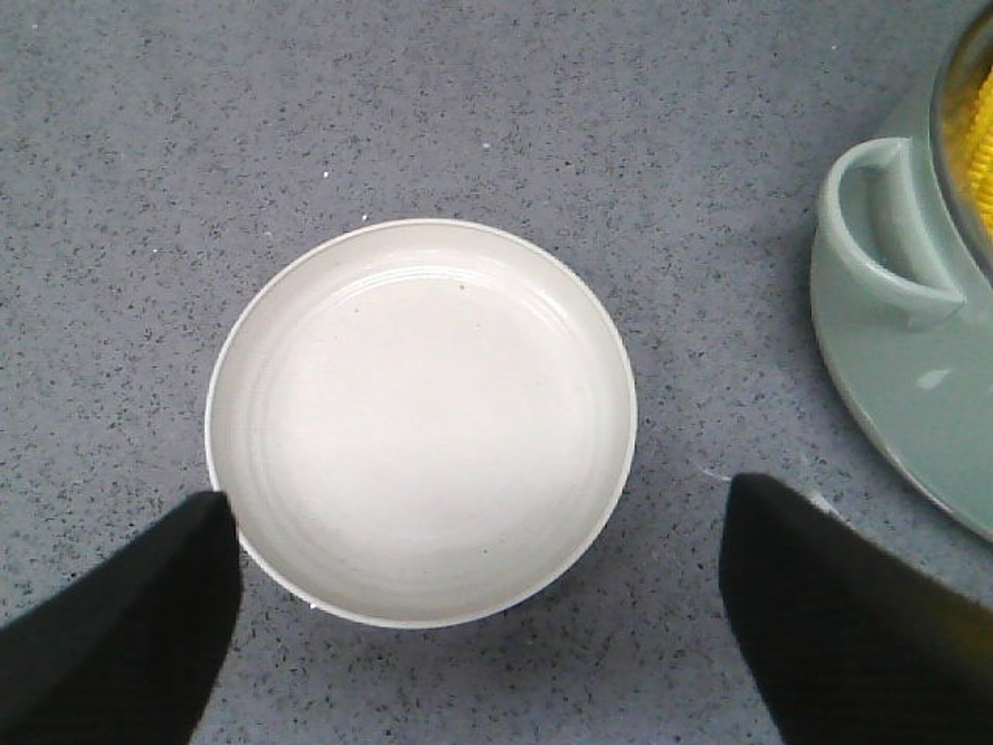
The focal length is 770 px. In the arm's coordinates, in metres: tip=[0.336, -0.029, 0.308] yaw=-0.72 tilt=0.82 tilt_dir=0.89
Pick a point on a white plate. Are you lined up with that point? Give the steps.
White plate: pixel (422, 418)
Going straight down, the gripper lands at: (484, 644)
Error right in the picture ~ -0.028 m
Error up in the picture ~ 0.099 m
Picture right, in the arm's axes = (cos(yaw), sin(yaw)) = (cos(-0.72), sin(-0.72)) = (0.752, -0.659)
Picture up, in the arm's axes = (-sin(yaw), cos(yaw)) = (0.659, 0.752)
Move = error right * picture right + error up * picture up = -0.028 * (0.752, -0.659) + 0.099 * (0.659, 0.752) = (0.044, 0.093) m
Target = tip + move = (0.336, -0.029) + (0.044, 0.093) = (0.380, 0.064) m
Distance to move = sqrt(0.044**2 + 0.093**2) = 0.103 m
Lined up (within 0.02 m)? 0.103 >= 0.02, so no
